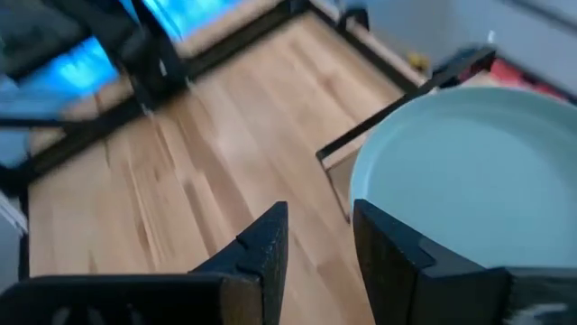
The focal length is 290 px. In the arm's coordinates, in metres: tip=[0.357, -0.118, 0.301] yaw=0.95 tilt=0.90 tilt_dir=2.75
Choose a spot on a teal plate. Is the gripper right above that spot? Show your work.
Teal plate: at (465, 163)
Spot straight below the gripper: (367, 292)
Gap right in the picture ~ 0.096 m
Gap up in the picture ~ 0.079 m
Picture right, in the arm's axes = (cos(yaw), sin(yaw)) = (cos(0.95), sin(0.95)) = (0.582, 0.813)
Picture up, in the arm's axes = (-sin(yaw), cos(yaw)) = (-0.813, 0.582)
Move = gap right * picture right + gap up * picture up = 0.096 * (0.582, 0.813) + 0.079 * (-0.813, 0.582) = (-0.008, 0.124) m
Goal = tip + move = (0.357, -0.118) + (-0.008, 0.124) = (0.349, 0.006) m
Length of the move = sqrt((-0.008)**2 + 0.124**2) = 0.124 m
Lined up (within 0.02 m)? 0.124 >= 0.02, so no
